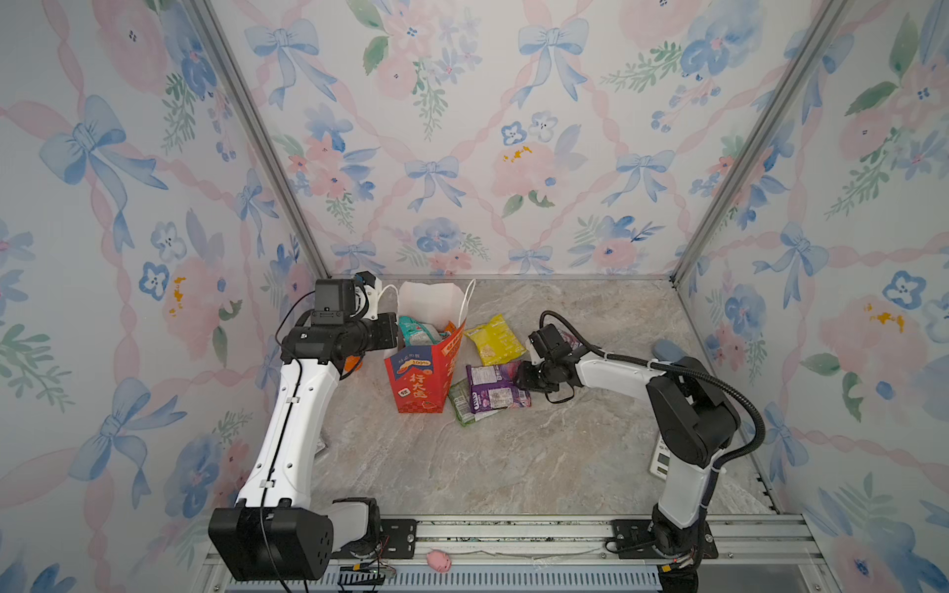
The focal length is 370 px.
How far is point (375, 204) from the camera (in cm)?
105.7
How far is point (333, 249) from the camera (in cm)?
118.5
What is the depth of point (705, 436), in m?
0.499
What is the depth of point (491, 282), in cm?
121.8
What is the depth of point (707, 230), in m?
1.085
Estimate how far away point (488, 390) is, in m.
0.938
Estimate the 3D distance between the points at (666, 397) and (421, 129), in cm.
80.0
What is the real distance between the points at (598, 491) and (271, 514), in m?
0.664
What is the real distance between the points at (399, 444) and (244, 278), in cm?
53.2
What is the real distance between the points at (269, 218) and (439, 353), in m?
0.610
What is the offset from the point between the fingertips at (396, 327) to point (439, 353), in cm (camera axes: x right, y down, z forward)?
9.3, 5.4, -1.5
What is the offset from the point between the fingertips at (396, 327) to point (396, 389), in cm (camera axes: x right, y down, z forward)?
-1.0, 14.1, 4.8
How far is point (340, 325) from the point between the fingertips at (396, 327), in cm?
21.7
